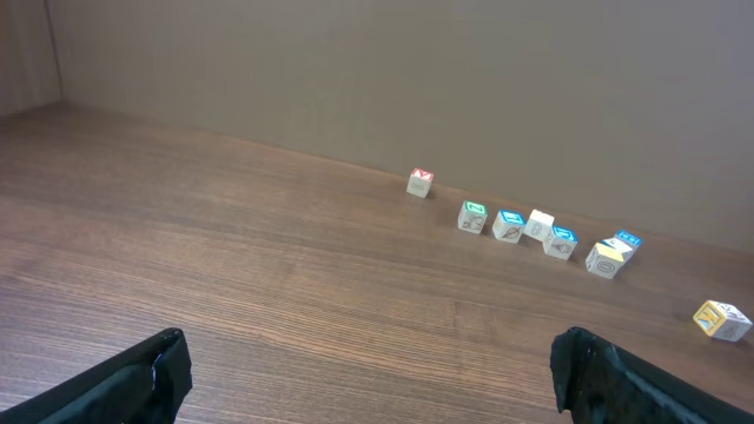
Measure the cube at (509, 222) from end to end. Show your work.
Physical size: about 3.8 cm
Edge pixels: (505, 240), (512, 212)
Size in the image = sqrt((512 - 505)^2 + (240 - 212)^2) = 29 px
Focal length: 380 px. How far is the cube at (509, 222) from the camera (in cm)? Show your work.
Distance from the camera = focal length * physical size / size in the image = 380 * 3.8 / 29 = 49.8 cm
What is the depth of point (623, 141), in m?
0.58
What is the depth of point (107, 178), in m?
0.44
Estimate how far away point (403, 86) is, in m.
0.56
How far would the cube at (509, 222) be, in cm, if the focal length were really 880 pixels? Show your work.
Distance from the camera = focal length * physical size / size in the image = 880 * 3.8 / 29 = 115.3 cm
